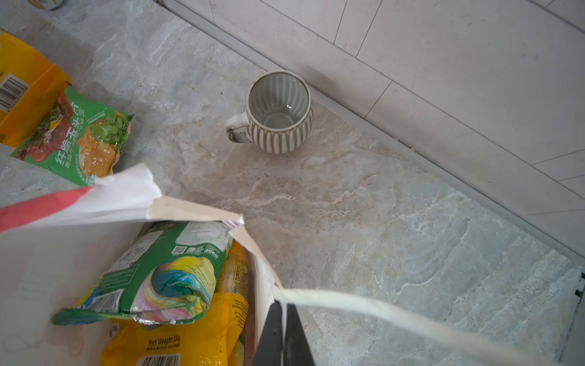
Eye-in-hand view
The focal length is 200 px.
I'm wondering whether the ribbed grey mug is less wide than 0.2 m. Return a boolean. true
